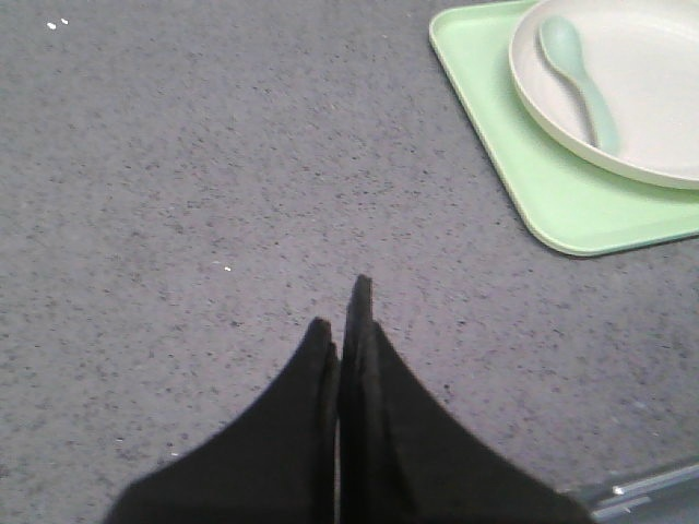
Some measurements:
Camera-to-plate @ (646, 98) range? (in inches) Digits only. 17.3
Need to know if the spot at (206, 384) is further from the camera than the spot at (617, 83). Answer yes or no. No
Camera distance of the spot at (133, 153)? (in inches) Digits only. 15.7
